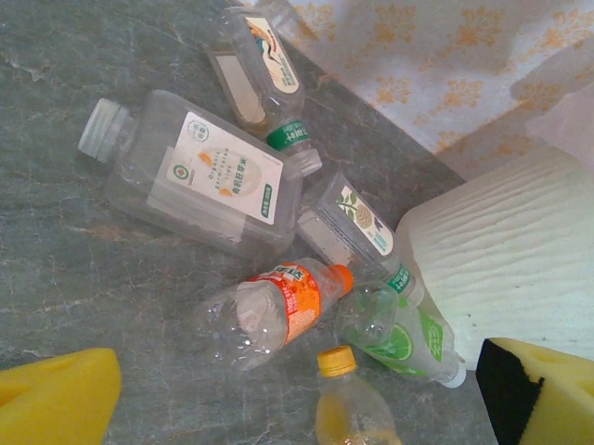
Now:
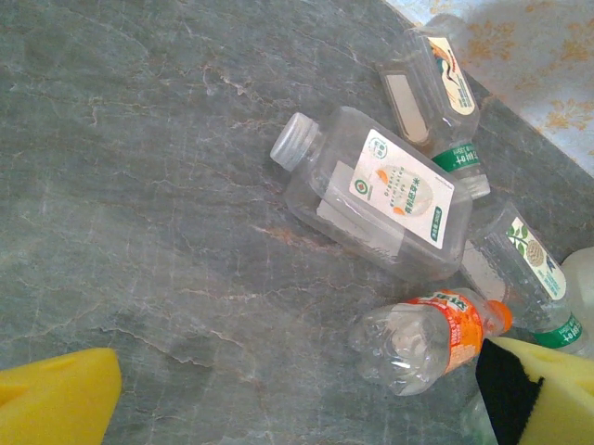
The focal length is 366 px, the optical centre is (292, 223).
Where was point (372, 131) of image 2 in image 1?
[190, 114]
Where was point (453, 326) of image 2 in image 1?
[288, 296]
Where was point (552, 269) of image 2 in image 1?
[380, 228]
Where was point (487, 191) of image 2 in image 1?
[320, 164]
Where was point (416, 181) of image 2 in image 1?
[243, 161]
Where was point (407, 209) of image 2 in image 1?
[235, 190]
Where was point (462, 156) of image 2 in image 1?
[292, 133]
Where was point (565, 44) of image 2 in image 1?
[376, 26]
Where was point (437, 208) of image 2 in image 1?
[267, 185]
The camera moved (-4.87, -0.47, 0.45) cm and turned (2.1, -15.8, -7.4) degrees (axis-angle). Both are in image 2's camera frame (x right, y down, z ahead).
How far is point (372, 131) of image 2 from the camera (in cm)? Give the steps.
Match in image 1: (190, 114)
Lens distortion: small
With the camera's turn undone = (190, 114) rotated by (-2.1, 15.8, 7.4) degrees = (307, 126)
Shift in x = 307 - 372 = -65 px
Pixels from centre = 307 - 292 = 15 px
Depth = (focal length · move right - pixels from centre · move ahead) / shift = (366 · (-4.87) - 15 · 0.45) / (-65) = (-1782.42 - 6.75) / (-65) = -1789.17 / (-65) = 27.5 cm
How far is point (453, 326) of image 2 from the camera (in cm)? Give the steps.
Match in image 1: (288, 296)
Lens distortion: small
With the camera's turn undone = (288, 296) rotated by (-2.1, 15.8, 7.4) degrees = (380, 318)
Shift in x = 380 - 453 = -73 px
Pixels from centre = 380 - 292 = 88 px
Depth = (focal length · move right - pixels from centre · move ahead) / shift = (366 · (-4.87) - 88 · 0.45) / (-73) = (-1782.42 - 39.6) / (-73) = -1822.02 / (-73) = 25.0 cm
